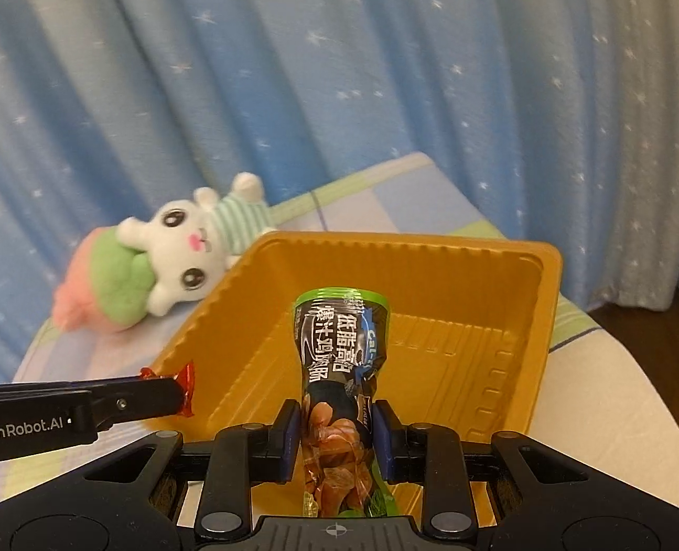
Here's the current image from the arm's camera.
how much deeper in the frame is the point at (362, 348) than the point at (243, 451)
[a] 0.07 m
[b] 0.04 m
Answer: a
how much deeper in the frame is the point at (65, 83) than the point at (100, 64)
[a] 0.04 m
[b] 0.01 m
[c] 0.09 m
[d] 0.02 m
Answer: c
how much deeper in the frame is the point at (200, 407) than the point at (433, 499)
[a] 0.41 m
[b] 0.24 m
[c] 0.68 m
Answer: b
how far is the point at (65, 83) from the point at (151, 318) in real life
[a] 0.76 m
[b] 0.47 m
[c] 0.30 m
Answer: b
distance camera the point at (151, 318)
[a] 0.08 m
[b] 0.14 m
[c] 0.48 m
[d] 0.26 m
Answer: c
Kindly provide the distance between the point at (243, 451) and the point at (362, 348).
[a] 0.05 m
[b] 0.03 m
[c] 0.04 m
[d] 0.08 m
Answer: d
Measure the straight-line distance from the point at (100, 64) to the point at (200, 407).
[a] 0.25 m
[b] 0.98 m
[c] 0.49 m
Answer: c
